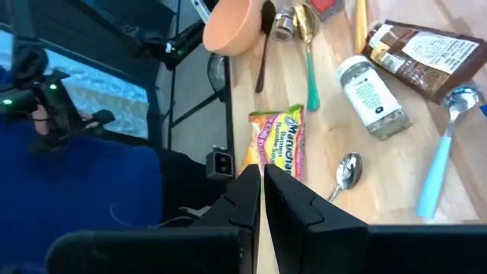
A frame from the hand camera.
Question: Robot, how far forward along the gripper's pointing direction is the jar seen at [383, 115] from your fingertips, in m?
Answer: Around 0.175 m to go.

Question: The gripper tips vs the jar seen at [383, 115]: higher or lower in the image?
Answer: In the image, the gripper tips appear lower than the jar seen at [383, 115].

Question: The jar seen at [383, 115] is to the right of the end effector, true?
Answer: Yes.

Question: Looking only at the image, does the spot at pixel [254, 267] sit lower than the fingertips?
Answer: Yes.

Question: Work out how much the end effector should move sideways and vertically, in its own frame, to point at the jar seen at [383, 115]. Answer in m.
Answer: Go 0.150 m to the right and 0.022 m down.

